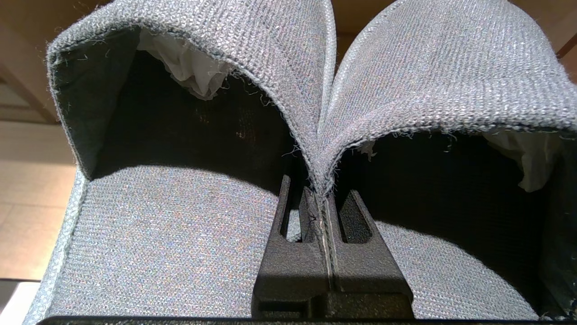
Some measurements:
Query: Length of the straight line joining the spot at <40, 174> and the spot at <50, 233>, in centimeters? Roughly is fine.
Result: 18
Query: How far off is the spot at <26, 268> from the spot at <32, 266>, in centimeters? Roughly is fine.
Result: 1
Query: How much distance separates the camera from the spot at <32, 266>, in centimeters? Roughly is fine.
Result: 65
Query: Is the spot at <40, 174> less than 40 centimetres out from the lens?
Result: No.
